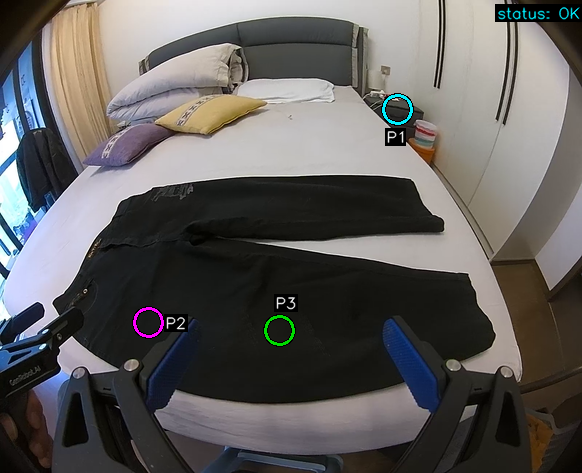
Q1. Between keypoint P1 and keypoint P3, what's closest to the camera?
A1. Keypoint P3.

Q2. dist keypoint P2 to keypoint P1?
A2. 213 cm.

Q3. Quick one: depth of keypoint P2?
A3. 27 cm.

